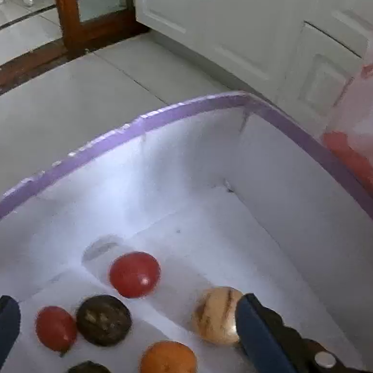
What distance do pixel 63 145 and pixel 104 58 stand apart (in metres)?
0.536

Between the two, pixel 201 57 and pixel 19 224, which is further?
pixel 201 57

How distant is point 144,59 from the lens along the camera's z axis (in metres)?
1.226

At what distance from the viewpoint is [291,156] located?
0.199 meters

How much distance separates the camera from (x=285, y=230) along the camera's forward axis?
0.778 feet

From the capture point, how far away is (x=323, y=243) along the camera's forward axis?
0.205m

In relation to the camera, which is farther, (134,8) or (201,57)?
(134,8)

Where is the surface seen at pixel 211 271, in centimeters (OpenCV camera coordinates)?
(2.1, 6.7, 23.4)

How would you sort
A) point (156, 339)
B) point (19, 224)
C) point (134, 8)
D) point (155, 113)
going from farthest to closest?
1. point (134, 8)
2. point (156, 339)
3. point (155, 113)
4. point (19, 224)

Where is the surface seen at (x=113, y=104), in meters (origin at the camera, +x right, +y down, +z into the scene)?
(-0.259, -0.307, 1.048)

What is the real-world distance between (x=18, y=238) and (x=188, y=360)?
0.437 feet

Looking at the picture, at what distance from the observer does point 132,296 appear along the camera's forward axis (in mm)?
206

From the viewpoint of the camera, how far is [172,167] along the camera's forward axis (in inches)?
8.65

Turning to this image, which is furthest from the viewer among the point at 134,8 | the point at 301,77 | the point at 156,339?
the point at 134,8

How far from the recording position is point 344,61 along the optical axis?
0.673 meters

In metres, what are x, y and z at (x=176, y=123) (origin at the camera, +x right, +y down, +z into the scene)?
(-0.006, -0.040, 0.189)

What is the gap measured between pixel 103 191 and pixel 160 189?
53 mm

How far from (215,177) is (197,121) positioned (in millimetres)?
78

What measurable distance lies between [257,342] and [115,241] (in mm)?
156

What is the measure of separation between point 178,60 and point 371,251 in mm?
1230

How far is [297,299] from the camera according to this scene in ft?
0.745

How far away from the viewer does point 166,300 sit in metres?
0.216

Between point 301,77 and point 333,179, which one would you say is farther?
point 301,77
